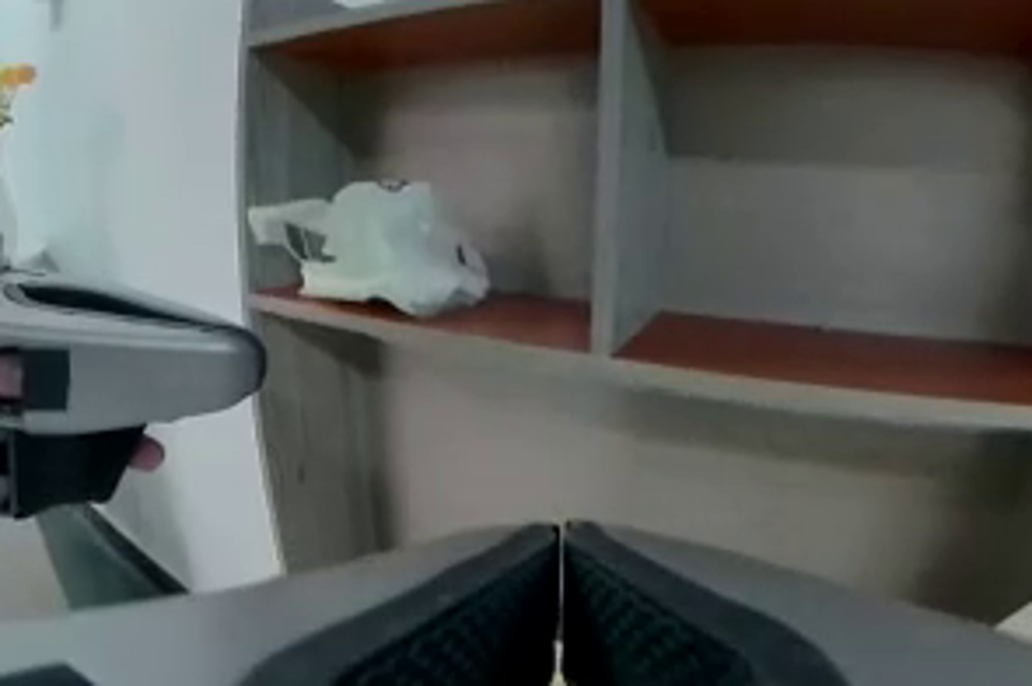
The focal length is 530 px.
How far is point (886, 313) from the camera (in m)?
0.35
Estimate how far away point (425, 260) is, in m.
0.36
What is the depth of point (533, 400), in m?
0.46
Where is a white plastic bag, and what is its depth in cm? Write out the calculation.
Position in the image: (379, 239)
Opposite edges: (369, 183), (369, 299)
Apparent size = 299 - 183 = 116 px
Actual size ≈ 8.0 cm
Depth = focal length × actual size / apparent size = 530 × 8.0 / 116 = 36.6 cm
